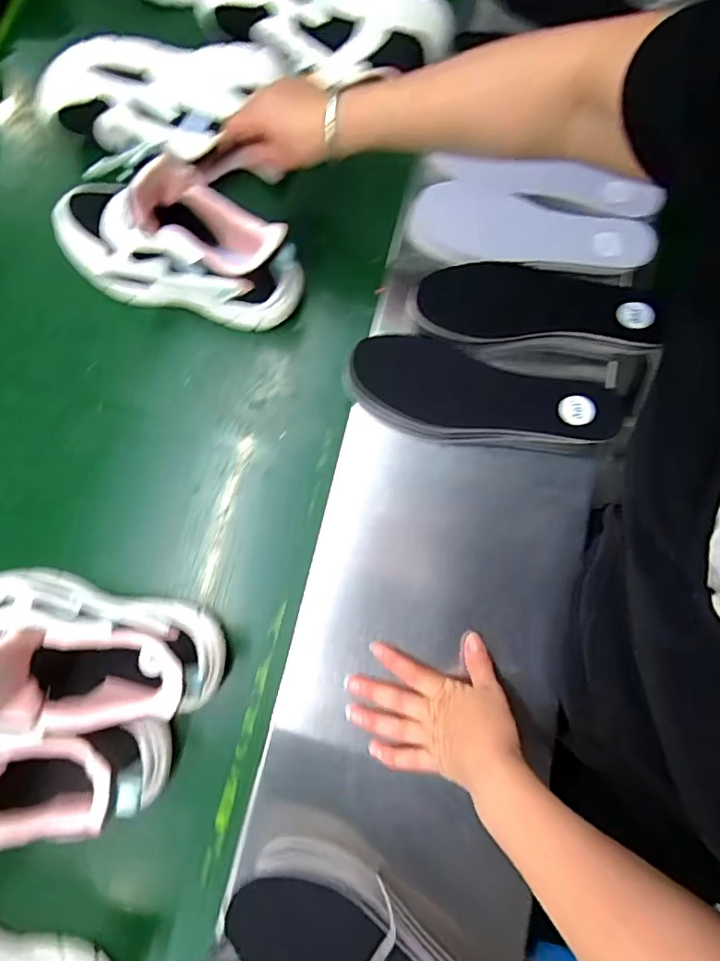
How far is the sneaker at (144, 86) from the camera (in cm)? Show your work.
Edge pixels: (51, 61), (280, 77)
Actual span parallel to the image plane ≈ 23.9 cm
Span in pixels = √((280 − 51)² + (77 − 61)²) = 230 px
Focal length ≈ 520 px
Depth = focal length × actual span / span in pixels = 520 × 23.9 / 230 = 54.0 cm
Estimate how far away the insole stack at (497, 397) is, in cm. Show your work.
Edge pixels: (348, 362), (617, 434)
Actual span parallel to the image plane ≈ 26.5 cm
Span in pixels = √((617 − 348)² + (434 − 362)²) = 278 px
Depth = focal length × actual span / span in pixels = 520 × 26.5 / 278 = 49.6 cm
